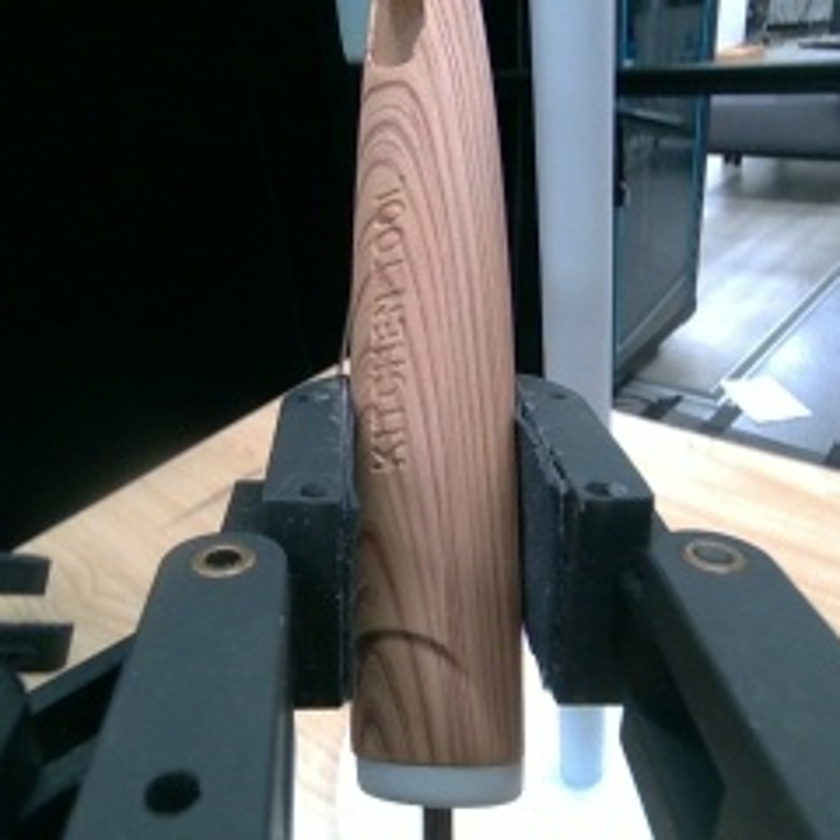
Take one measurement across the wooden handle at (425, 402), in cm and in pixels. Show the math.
Real span ≈ 2.0 cm
Edge pixels: (355, 402), (512, 402)
Span in the image = 512 − 355 = 157 px
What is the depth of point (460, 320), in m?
0.095
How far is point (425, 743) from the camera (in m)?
0.084
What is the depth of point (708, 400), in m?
1.831
